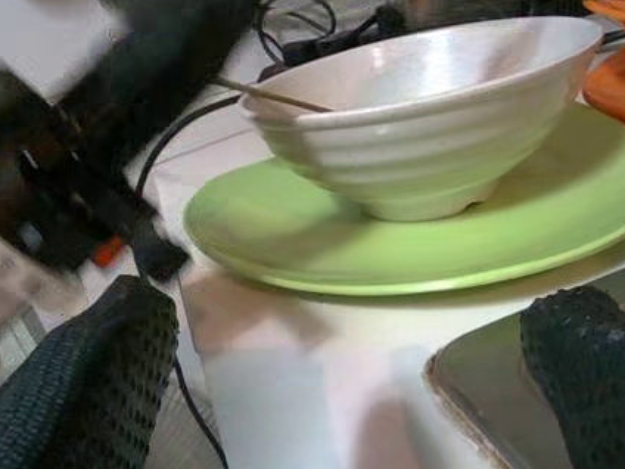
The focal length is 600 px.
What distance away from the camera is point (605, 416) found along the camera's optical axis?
0.08 m

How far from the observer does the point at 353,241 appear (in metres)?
0.25

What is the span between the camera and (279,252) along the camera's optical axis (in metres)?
0.26

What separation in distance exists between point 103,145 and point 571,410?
140 mm

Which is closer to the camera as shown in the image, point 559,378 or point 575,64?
point 559,378

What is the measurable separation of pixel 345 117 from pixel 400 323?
72 mm

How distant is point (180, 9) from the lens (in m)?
0.17

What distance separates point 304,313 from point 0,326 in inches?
4.01

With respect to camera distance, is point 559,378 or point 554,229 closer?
point 559,378

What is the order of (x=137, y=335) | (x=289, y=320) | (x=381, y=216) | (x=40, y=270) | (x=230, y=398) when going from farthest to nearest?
(x=381, y=216), (x=289, y=320), (x=230, y=398), (x=40, y=270), (x=137, y=335)

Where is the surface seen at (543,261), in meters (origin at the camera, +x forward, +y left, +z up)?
(0.193, -0.076, -0.009)

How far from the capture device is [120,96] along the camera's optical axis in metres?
0.17

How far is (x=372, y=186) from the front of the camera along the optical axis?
23.0cm

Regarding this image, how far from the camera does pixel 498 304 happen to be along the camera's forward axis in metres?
0.20

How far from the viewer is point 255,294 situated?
0.815 feet

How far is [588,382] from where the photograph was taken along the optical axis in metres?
0.08

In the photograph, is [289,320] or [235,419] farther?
[289,320]

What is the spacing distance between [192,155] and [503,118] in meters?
0.34

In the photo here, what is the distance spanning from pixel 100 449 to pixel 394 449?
10.1 cm

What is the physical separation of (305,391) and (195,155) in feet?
1.15

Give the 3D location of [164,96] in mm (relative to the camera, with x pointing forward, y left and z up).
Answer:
(174, 43, 40)

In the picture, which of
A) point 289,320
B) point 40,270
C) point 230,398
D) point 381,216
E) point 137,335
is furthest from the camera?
point 381,216

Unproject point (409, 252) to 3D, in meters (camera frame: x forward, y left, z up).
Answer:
(0.232, -0.038, -0.007)
